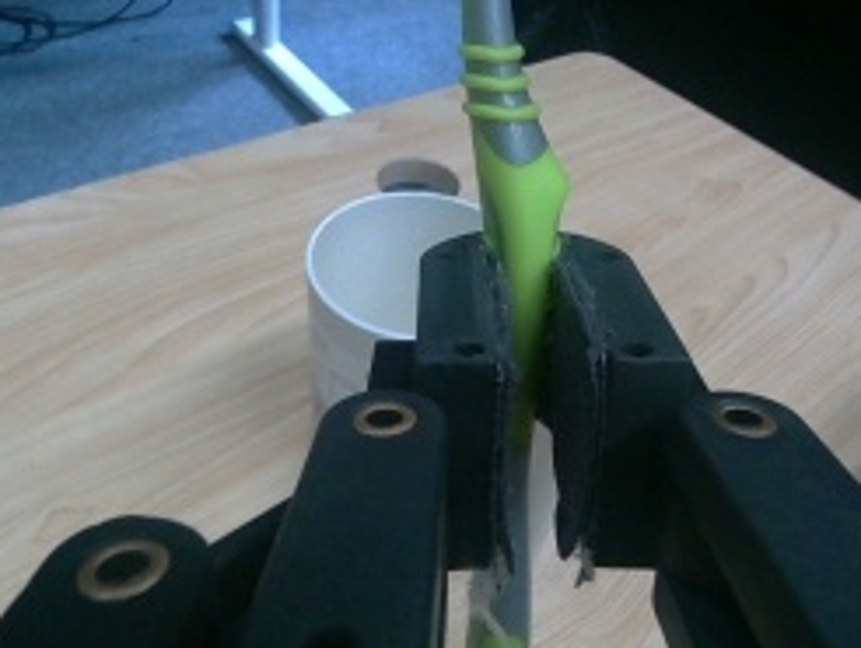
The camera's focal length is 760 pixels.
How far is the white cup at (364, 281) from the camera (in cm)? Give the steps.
Real size ≈ 7.3 cm
Edge pixels: (313, 366), (419, 193)
Apparent size = √((419 − 313)² + (366 − 193)²) = 203 px
Distance = focal length × real size ÷ apparent size = 760 × 7.3 ÷ 203 = 27.3 cm
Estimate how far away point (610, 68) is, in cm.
61.1
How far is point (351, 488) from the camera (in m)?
0.06
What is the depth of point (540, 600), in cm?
27.3
